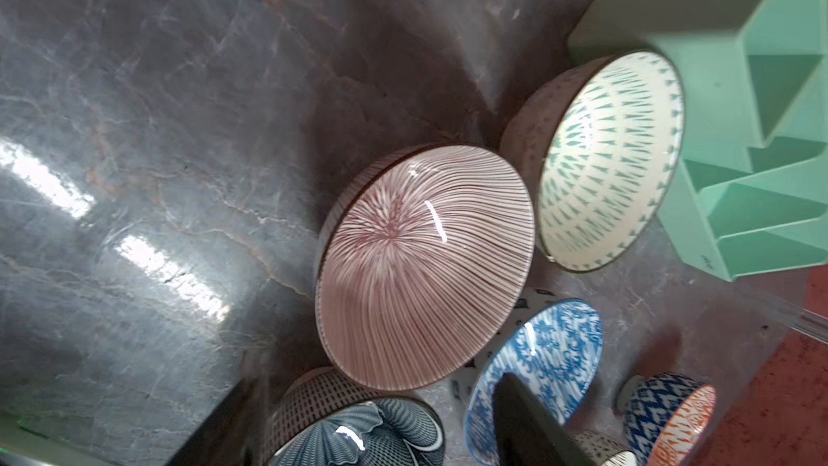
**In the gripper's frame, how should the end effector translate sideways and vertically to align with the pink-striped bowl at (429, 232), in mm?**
right by 30mm / down by 25mm

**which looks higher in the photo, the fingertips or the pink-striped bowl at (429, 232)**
the pink-striped bowl at (429, 232)

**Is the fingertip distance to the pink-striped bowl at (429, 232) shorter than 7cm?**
no

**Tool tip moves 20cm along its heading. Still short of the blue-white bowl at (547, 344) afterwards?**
no

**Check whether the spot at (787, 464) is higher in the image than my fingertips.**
no

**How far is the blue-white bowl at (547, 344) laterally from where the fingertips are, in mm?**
right by 131mm

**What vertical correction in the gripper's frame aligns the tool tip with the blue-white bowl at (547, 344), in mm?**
down by 133mm

